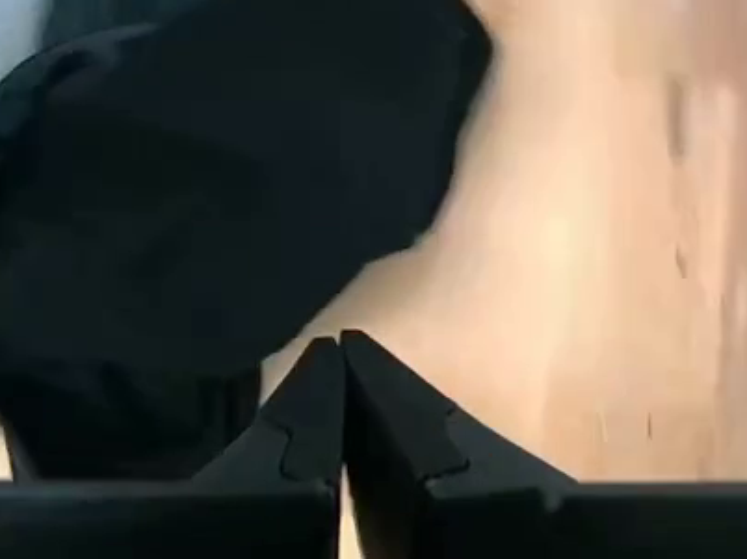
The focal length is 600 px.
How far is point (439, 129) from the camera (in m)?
0.19
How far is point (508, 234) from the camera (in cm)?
18.8
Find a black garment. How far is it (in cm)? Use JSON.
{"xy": [225, 169], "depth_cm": 19.0}
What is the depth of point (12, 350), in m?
0.18
